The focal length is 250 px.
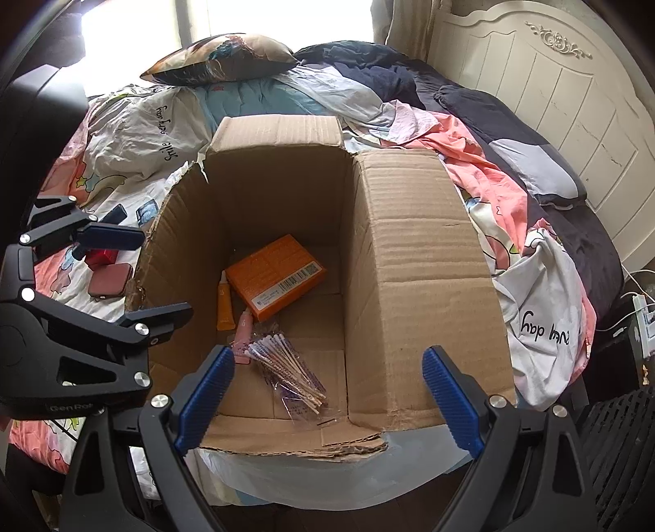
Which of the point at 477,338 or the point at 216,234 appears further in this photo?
the point at 216,234

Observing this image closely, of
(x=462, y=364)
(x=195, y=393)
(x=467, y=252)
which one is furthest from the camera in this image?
(x=467, y=252)

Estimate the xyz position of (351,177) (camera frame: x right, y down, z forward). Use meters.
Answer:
(0.023, -0.103, 0.239)

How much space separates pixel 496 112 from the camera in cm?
58.3

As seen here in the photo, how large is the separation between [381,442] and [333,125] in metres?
0.29

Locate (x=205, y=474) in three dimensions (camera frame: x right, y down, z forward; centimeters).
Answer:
(-14.2, 22.7, 20.0)

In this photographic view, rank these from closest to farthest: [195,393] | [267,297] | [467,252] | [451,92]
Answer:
[195,393], [467,252], [267,297], [451,92]

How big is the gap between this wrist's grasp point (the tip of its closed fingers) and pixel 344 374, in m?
0.15

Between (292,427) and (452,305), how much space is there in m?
0.19

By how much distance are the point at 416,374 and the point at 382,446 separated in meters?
0.04

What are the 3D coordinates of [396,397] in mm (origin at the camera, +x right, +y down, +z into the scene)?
(35, 60, 115)

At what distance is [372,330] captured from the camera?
0.15m

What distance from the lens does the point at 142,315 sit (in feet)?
0.33

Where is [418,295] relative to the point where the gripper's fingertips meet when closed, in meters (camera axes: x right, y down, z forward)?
(0.052, -0.027, 0.012)

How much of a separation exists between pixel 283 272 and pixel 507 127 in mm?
843

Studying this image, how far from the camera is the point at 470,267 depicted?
0.484 ft

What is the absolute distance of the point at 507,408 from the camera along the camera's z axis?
0.200 feet

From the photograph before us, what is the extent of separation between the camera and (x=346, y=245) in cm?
27.7

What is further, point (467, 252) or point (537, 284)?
point (537, 284)

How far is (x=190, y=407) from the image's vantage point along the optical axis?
0.222 ft

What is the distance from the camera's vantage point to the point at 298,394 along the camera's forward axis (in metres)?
0.24

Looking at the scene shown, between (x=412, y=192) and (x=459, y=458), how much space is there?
240 millimetres

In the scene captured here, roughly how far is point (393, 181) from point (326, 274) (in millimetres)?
162

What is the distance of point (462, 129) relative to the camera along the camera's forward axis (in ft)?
1.65

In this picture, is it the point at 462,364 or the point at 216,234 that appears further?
the point at 216,234

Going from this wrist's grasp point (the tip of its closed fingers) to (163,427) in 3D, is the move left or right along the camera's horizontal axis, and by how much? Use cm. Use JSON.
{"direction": "left", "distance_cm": 5.2}

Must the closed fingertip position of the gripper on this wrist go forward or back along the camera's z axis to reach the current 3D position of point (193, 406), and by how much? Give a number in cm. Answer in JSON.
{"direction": "back", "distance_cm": 6.0}
